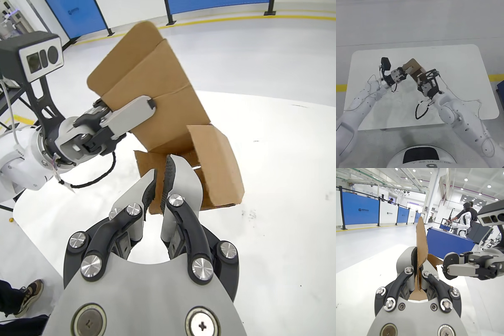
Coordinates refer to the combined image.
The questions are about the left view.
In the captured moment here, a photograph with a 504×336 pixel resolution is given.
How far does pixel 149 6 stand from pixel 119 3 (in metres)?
0.531

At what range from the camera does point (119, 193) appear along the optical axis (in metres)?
0.361

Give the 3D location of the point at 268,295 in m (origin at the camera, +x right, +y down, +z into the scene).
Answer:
(0.149, 0.188, 0.229)

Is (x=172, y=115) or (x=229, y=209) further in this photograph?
(x=229, y=209)

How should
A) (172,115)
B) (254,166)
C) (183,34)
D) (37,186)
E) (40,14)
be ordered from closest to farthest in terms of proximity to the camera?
(172,115)
(37,186)
(254,166)
(183,34)
(40,14)

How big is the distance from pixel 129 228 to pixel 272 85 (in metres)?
1.617

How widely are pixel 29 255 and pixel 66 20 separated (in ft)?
13.606

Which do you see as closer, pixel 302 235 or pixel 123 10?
pixel 302 235

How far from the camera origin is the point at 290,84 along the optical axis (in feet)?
4.047

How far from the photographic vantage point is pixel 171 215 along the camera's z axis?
8.4cm

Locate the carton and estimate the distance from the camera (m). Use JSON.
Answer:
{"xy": [176, 114], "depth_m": 0.147}

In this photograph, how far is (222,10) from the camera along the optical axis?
6.911 feet

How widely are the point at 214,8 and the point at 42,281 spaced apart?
3623 mm

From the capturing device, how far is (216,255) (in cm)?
7.3

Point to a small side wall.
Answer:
(218, 162)

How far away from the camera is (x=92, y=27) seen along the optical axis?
2.727 m

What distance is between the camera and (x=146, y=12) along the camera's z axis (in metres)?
2.373

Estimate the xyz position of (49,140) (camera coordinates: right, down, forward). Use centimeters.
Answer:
(-16.0, -3.5, 18.3)

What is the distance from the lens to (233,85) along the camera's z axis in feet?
4.472
